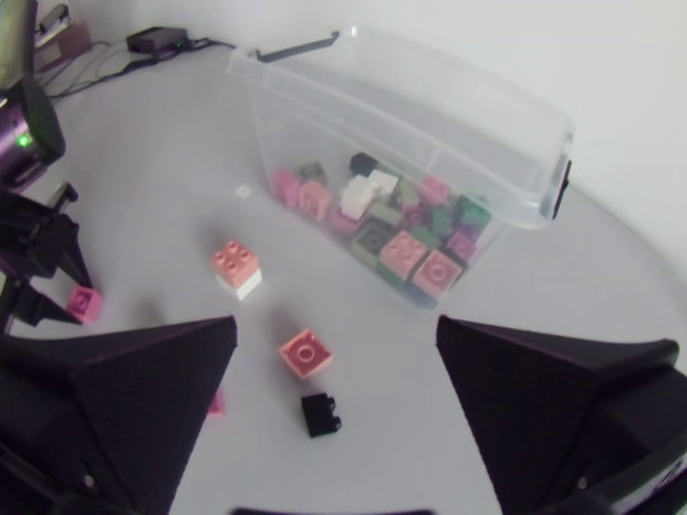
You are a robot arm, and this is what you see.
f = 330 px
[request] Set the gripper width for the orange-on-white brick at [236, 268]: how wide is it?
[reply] The true width of the orange-on-white brick at [236, 268] is 5.0 centimetres.
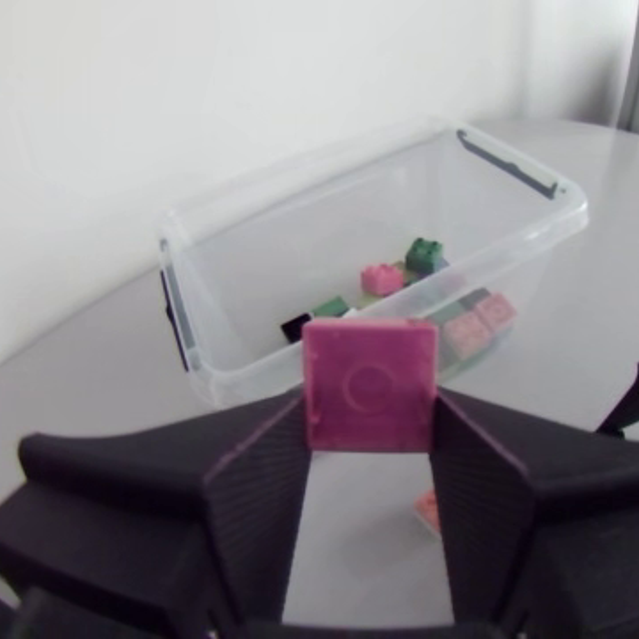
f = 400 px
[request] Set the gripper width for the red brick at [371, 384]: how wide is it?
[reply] The true width of the red brick at [371, 384] is 3.0 centimetres.
